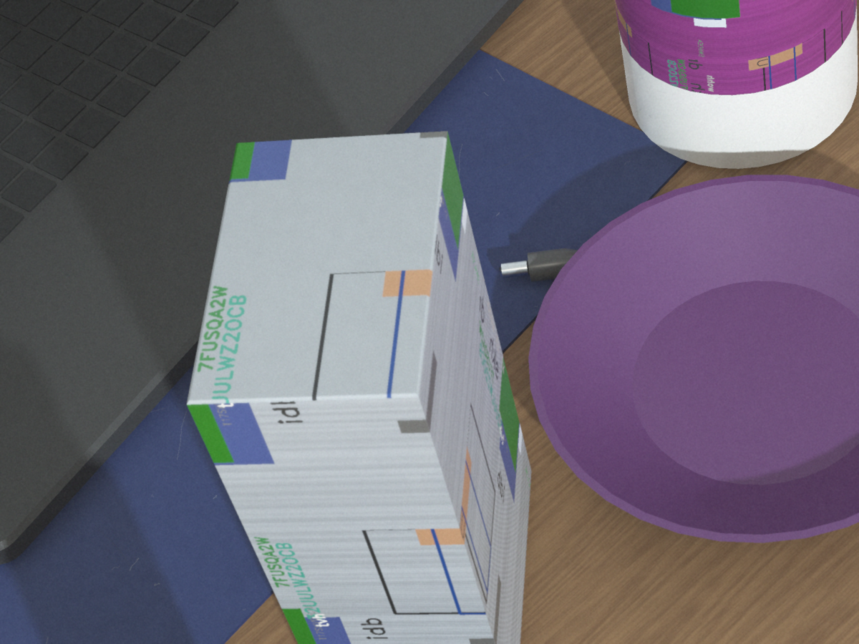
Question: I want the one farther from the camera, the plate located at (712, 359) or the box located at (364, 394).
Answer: the plate

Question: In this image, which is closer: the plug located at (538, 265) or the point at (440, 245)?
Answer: the point at (440, 245)

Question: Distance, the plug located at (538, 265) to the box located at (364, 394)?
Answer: about 23.8 centimeters

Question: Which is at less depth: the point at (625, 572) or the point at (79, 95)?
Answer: the point at (625, 572)

